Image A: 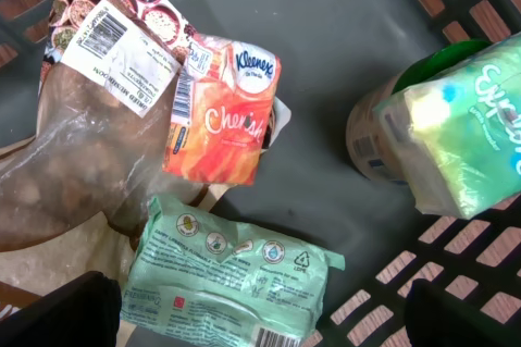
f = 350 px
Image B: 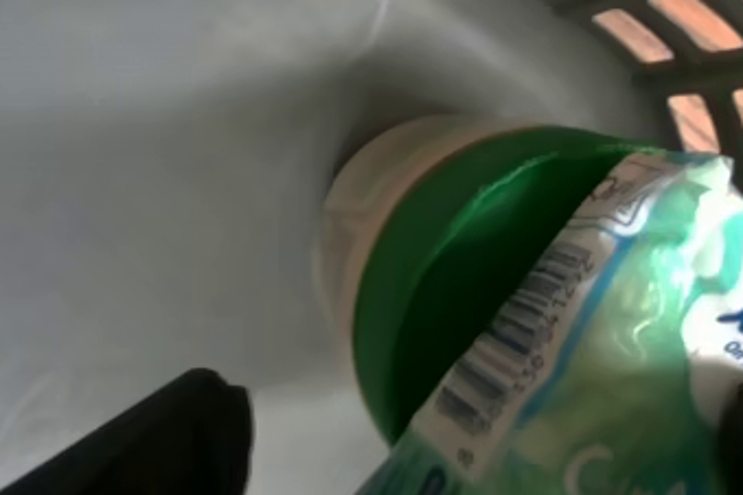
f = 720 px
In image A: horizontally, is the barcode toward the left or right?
Left.

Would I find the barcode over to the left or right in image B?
Right.

